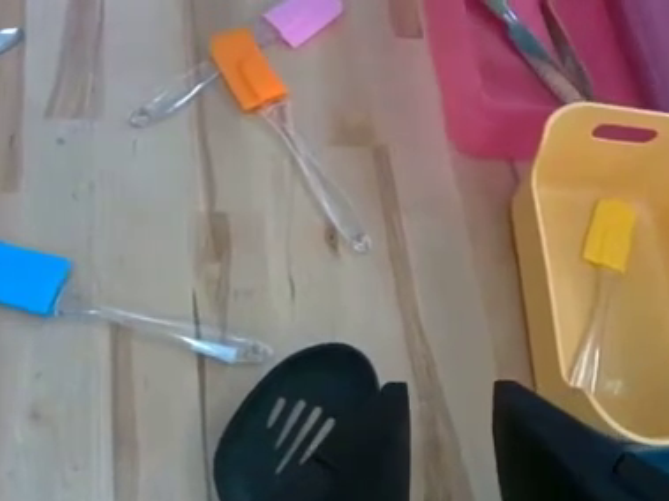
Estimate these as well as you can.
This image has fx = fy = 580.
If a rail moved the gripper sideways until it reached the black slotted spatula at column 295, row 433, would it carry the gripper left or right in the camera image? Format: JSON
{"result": "left"}

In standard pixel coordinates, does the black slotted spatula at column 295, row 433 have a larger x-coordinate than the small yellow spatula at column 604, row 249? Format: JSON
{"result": "no"}

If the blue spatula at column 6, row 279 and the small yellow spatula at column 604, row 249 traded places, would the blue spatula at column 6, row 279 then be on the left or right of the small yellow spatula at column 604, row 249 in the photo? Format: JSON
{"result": "right"}

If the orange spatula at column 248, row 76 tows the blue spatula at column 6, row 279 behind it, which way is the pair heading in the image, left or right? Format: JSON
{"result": "right"}

